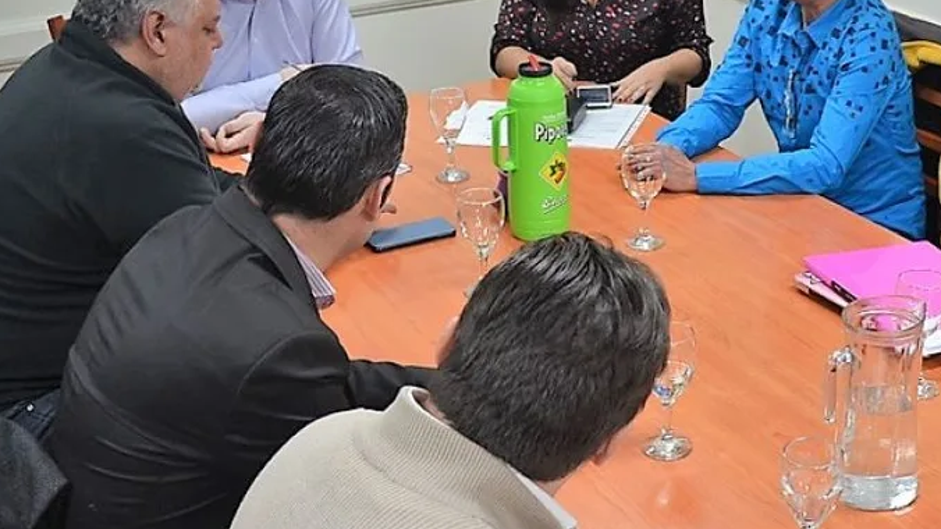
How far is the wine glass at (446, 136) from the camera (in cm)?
321.5
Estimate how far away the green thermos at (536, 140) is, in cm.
256.4
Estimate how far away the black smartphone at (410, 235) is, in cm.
267.0
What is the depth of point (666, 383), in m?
2.01
